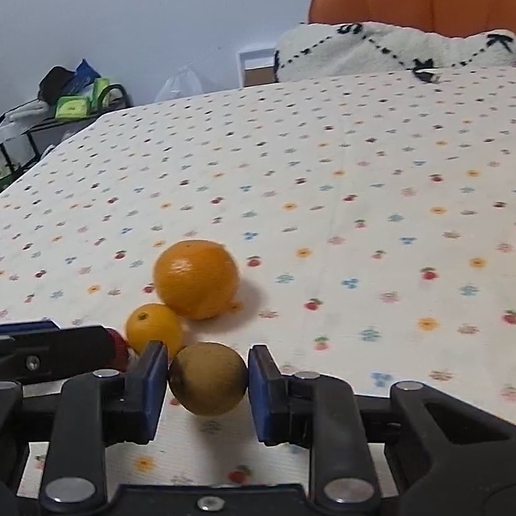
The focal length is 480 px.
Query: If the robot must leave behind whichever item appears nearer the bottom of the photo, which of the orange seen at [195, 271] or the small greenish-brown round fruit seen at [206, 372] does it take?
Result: the orange
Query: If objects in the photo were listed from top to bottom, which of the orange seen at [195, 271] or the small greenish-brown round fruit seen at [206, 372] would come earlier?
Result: the orange
